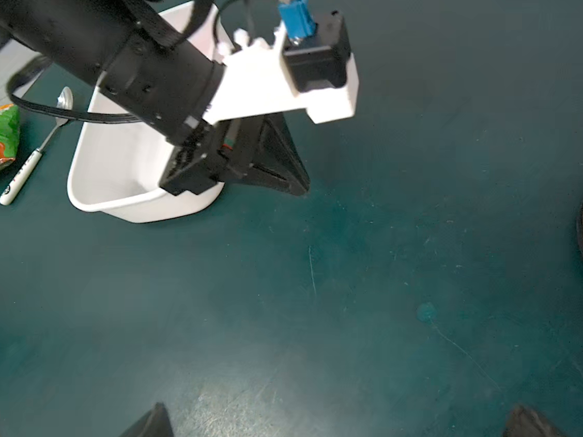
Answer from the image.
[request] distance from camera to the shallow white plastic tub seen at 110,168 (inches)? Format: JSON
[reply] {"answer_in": 17.7}
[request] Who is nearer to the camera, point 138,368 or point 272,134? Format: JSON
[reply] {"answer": "point 272,134"}
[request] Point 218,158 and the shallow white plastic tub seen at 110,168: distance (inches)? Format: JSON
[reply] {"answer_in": 10.7}
